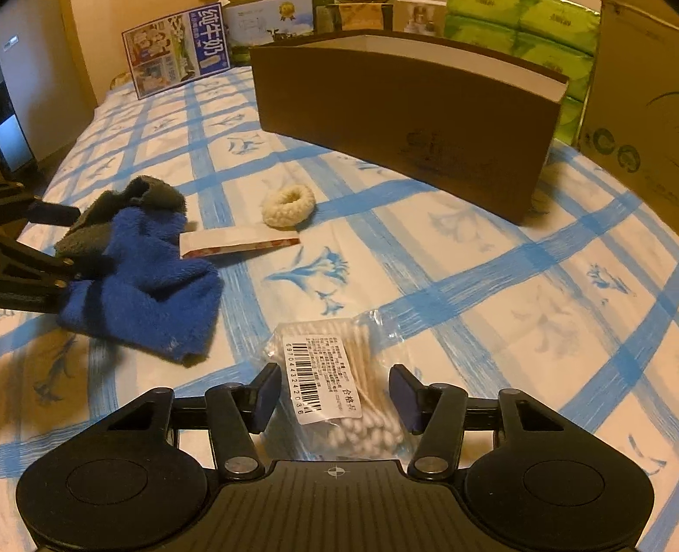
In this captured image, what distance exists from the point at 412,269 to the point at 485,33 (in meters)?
0.47

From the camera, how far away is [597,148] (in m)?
0.35

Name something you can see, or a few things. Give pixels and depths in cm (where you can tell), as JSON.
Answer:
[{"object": "blue-checked bed cover", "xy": [466, 289], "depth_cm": 20.9}, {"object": "cream scrunchie", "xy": [289, 206], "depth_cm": 24.0}, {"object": "large cardboard box", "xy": [641, 101]}, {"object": "flat paper packet", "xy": [236, 245], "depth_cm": 22.4}, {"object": "tall brown open box", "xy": [405, 123], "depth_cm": 26.6}]

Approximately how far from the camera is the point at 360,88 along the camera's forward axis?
0.27 m

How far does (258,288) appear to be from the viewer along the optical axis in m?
0.21

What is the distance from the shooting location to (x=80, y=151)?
469 millimetres

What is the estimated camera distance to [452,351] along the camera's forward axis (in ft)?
0.59

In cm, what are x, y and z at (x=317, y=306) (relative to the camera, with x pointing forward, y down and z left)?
(20.4, 1.9, 1.4)

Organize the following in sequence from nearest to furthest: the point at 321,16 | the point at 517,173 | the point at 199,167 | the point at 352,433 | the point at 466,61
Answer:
the point at 352,433
the point at 517,173
the point at 199,167
the point at 466,61
the point at 321,16

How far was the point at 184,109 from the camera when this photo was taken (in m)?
0.52

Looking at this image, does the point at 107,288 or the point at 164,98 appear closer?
the point at 107,288

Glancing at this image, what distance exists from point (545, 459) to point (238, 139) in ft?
1.42

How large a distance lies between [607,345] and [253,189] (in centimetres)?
32.9

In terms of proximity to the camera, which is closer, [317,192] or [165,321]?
[165,321]

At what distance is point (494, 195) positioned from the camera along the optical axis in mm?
253

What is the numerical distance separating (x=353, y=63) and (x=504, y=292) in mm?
236

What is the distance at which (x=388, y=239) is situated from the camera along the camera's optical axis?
0.800 ft

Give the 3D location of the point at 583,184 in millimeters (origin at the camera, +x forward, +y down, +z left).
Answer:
(308, -118, -303)
